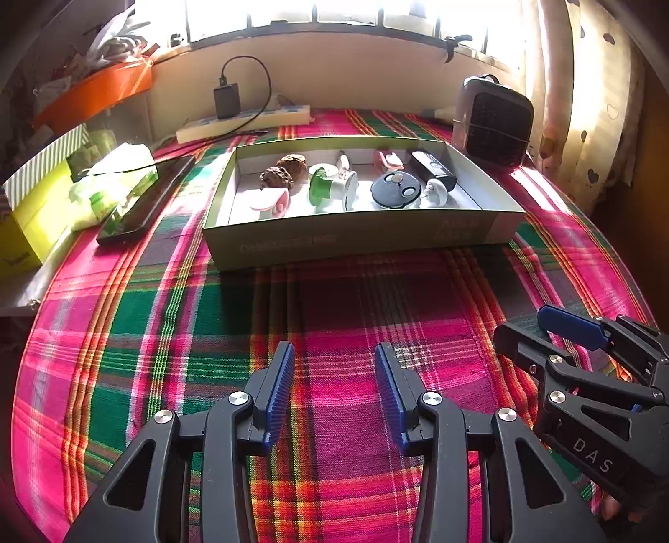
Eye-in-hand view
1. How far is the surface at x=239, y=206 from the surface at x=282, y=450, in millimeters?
193 millimeters
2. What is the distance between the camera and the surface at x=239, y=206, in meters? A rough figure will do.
0.21 meters
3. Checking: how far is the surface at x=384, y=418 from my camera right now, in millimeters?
109 millimeters
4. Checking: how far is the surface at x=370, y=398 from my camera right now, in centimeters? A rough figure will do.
12 centimeters
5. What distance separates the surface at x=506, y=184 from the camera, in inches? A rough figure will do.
11 inches
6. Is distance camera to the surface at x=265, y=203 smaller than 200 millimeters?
yes
